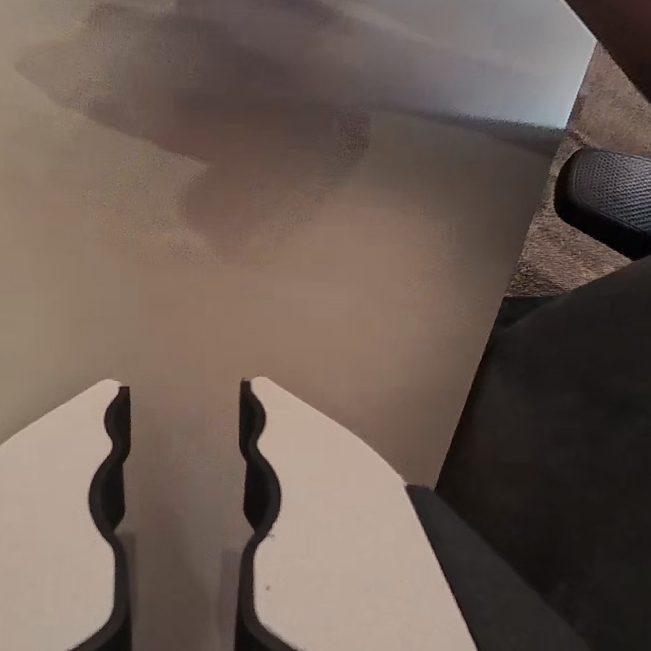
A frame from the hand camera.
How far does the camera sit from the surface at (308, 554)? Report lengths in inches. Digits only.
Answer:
3.1
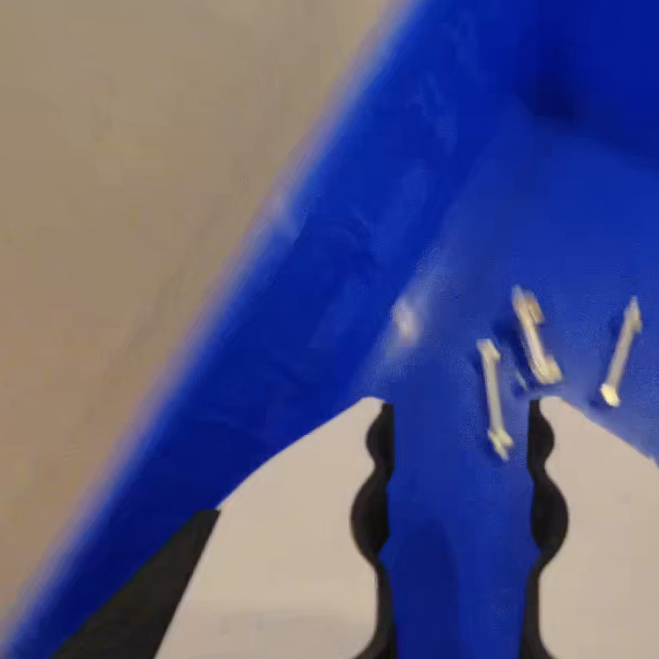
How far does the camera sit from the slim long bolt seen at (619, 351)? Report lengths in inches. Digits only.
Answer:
8.7
